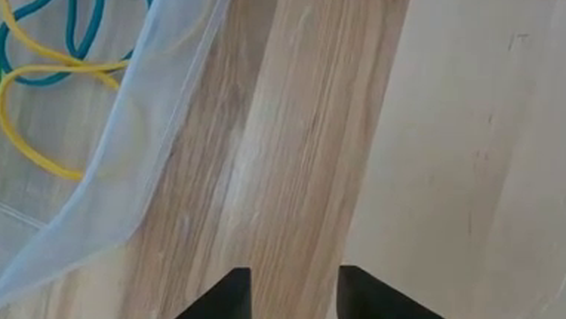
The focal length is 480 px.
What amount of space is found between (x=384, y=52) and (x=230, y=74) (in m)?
0.054

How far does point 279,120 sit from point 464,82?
0.063 m

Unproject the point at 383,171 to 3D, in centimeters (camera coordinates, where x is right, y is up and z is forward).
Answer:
(3.4, -0.4, 16.5)

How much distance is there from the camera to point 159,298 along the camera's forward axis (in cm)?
17.0

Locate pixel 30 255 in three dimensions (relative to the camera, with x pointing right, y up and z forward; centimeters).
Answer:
(-9.7, -3.7, 17.6)

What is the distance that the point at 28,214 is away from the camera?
0.177 metres

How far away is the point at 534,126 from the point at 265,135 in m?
0.088

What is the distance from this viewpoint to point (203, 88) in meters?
0.175

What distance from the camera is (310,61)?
0.171m

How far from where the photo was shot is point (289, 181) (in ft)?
0.553

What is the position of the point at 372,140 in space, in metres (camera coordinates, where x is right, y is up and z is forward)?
(0.030, 0.006, 0.167)

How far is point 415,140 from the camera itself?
16.5cm

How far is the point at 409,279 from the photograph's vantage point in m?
0.161

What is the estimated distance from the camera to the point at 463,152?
16.3 centimetres

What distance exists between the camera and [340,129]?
168mm

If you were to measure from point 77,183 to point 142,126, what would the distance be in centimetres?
3.3

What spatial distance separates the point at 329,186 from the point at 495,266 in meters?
0.060

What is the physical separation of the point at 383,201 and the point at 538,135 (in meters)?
0.054
